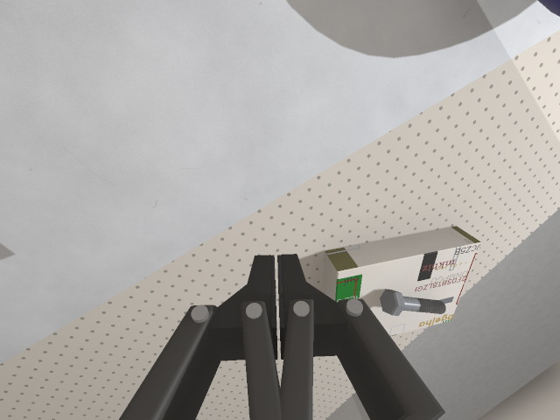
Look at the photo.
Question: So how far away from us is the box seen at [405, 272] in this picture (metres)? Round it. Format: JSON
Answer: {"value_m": 0.22}

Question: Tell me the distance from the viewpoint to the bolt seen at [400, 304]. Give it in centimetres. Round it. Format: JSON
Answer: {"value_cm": 21}

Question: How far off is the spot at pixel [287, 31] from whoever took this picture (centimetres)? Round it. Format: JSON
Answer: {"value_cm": 15}

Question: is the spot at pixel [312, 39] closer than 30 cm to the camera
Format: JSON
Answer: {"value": true}

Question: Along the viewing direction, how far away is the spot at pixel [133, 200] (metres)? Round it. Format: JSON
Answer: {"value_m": 0.17}

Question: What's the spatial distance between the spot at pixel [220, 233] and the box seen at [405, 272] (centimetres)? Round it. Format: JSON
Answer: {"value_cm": 16}

